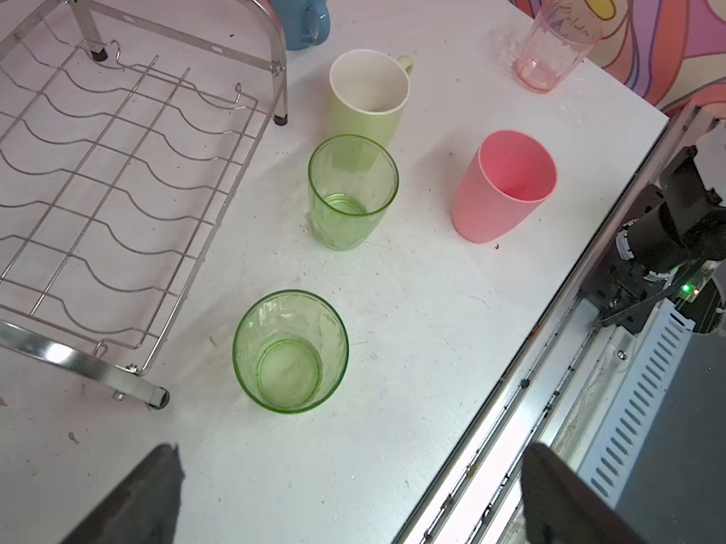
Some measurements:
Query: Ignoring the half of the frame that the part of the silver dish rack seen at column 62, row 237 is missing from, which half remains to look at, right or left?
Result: Left
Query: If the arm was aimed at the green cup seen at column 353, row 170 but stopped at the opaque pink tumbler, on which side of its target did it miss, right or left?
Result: Right
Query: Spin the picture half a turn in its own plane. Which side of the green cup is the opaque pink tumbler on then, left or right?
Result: Left
